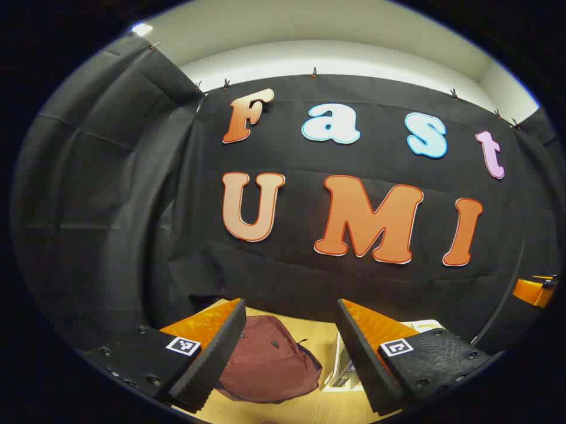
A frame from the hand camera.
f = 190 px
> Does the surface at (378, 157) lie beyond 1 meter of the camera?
no
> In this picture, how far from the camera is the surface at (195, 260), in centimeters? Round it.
85
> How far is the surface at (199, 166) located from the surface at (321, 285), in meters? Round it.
0.83
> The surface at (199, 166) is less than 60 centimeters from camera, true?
no
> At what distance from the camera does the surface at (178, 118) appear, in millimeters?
808
